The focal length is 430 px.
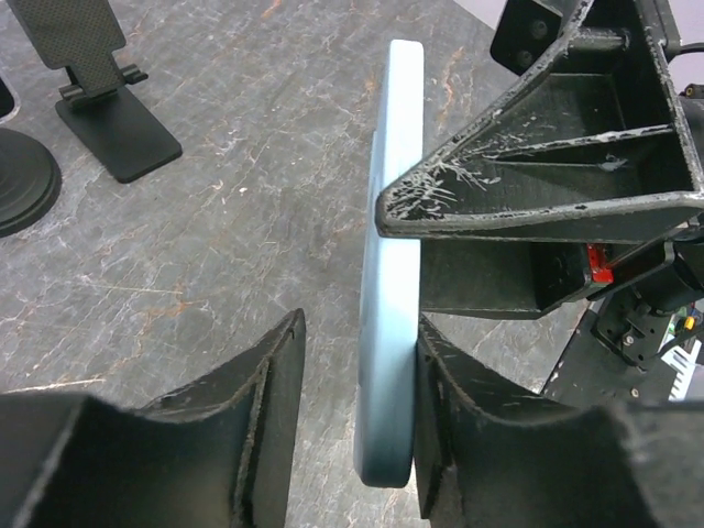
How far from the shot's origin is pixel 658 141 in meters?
0.11

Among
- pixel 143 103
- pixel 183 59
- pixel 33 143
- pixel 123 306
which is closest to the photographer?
pixel 123 306

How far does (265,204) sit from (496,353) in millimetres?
272

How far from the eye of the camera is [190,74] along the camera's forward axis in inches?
19.07

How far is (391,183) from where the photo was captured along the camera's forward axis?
12.3 cm

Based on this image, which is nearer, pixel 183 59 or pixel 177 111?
pixel 177 111

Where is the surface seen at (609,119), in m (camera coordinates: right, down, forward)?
(0.077, -0.045, 0.131)

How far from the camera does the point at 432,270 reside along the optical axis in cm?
19.6

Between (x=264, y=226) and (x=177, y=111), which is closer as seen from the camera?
(x=264, y=226)

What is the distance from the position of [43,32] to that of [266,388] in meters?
0.39

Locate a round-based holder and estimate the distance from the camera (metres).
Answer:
(17, 176), 0.368 metres

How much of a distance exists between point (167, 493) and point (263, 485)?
0.04 meters

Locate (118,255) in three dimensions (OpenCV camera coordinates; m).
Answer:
(-0.210, -0.009, 0.374)

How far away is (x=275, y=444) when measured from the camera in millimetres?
95

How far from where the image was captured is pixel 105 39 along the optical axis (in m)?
0.36

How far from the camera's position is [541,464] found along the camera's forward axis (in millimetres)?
43

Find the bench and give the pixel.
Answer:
(219,219)

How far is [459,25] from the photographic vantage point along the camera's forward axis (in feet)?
2.13

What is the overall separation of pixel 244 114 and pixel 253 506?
46.5 centimetres

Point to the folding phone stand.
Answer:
(103,99)
